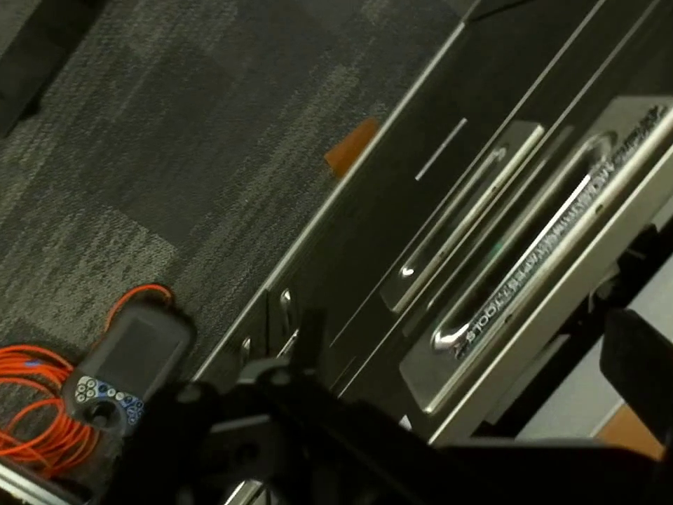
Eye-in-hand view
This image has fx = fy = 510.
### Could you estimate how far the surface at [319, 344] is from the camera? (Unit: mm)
133 mm

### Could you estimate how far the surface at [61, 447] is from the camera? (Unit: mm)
1149 mm

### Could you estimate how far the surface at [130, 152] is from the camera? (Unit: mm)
1022 mm

